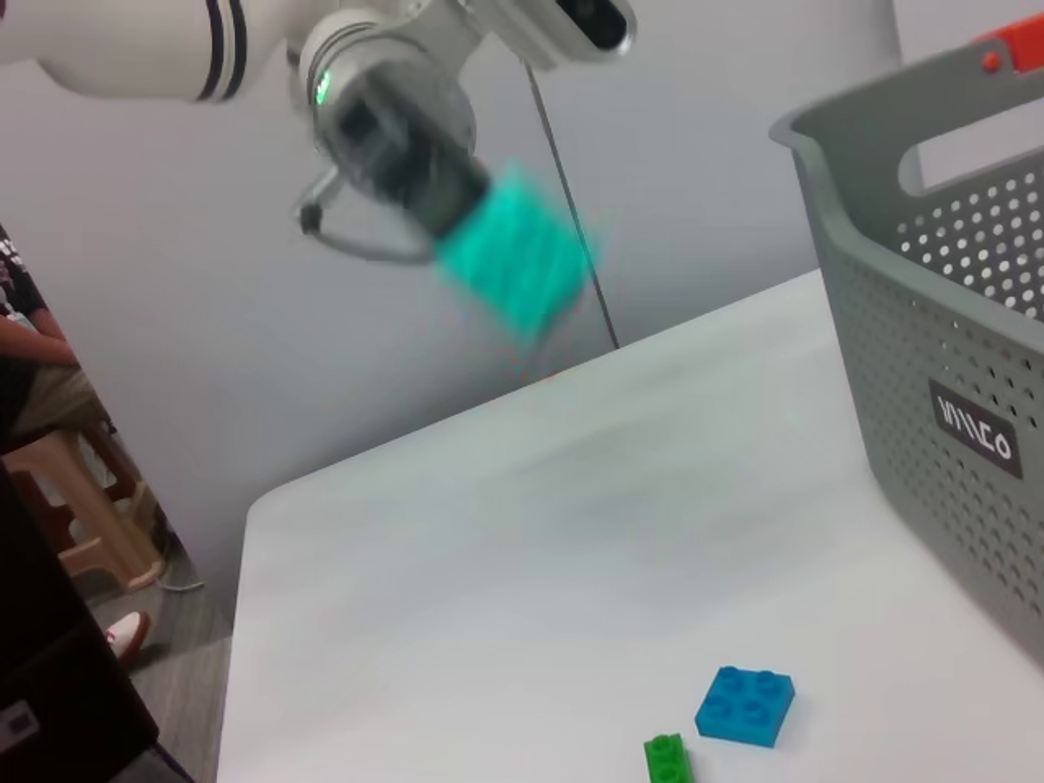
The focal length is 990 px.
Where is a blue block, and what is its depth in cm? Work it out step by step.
Position in the image: (744, 705)
Endpoints: (705, 698), (787, 712)
Size in the image = sqrt((787 - 705)**2 + (712 - 698)**2) = 83 px
Actual size ~ 3.4 cm
Distance = focal length * actual size / size in the image = 990 * 3.4 / 83 = 40.6 cm
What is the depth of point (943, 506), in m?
0.412
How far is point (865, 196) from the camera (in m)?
0.498
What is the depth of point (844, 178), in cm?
49.2
